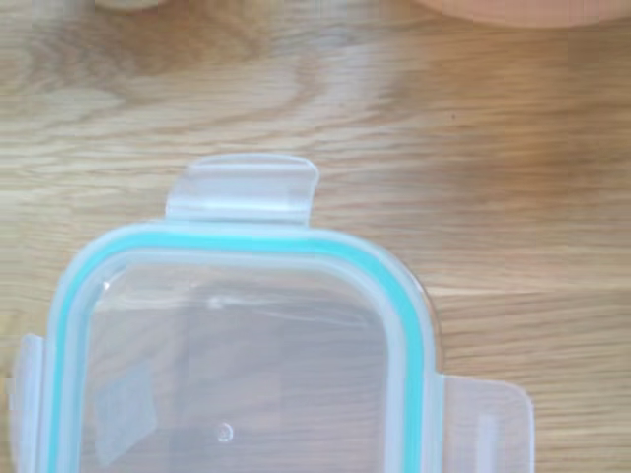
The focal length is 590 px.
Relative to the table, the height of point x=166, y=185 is 0.000 meters.
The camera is 0.234 meters above the table.
